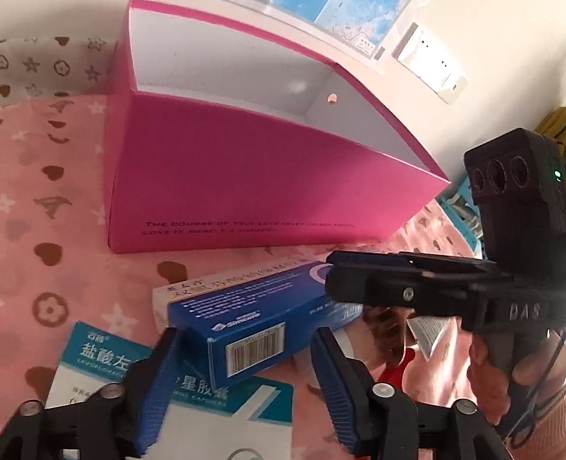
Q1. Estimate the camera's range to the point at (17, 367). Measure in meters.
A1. Roughly 0.085 m

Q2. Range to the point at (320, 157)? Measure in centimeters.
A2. Roughly 15.8 cm

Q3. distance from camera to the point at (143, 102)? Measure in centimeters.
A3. Roughly 9.2 cm

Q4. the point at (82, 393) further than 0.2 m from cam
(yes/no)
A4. No

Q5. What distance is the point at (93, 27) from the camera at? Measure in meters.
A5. Roughly 0.220 m

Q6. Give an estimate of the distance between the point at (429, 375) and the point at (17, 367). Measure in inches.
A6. Roughly 11.6 in

